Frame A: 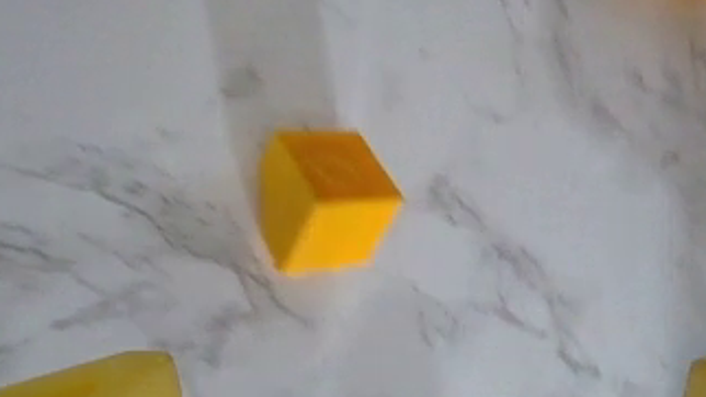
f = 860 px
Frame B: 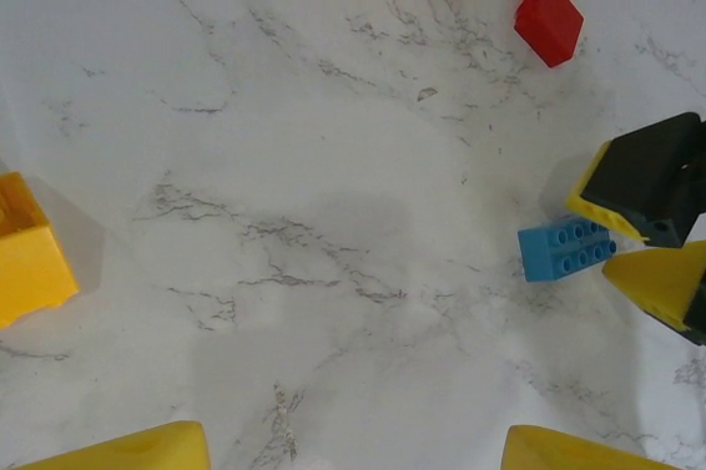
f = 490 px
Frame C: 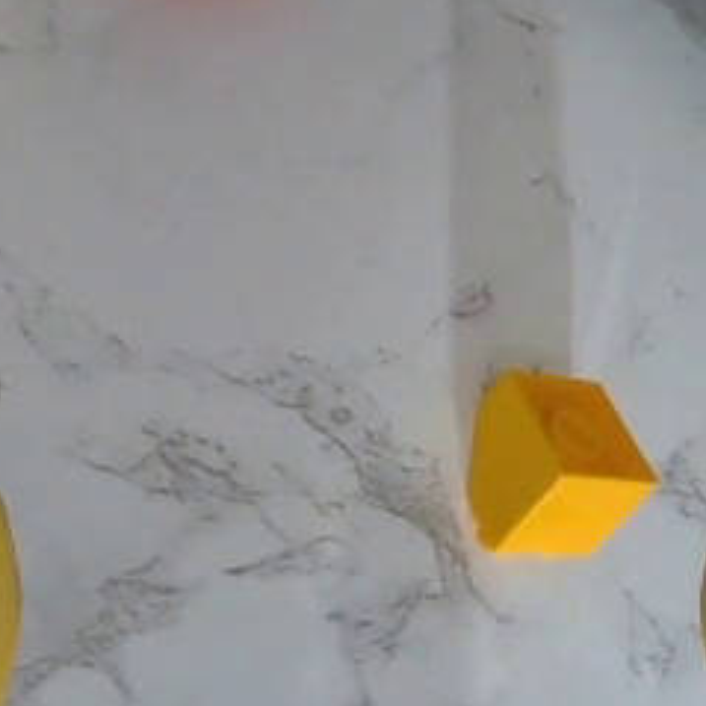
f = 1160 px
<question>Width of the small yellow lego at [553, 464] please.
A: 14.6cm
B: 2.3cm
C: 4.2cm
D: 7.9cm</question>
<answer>C</answer>
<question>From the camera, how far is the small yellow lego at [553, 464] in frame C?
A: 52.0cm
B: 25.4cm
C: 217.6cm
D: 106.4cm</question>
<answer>B</answer>
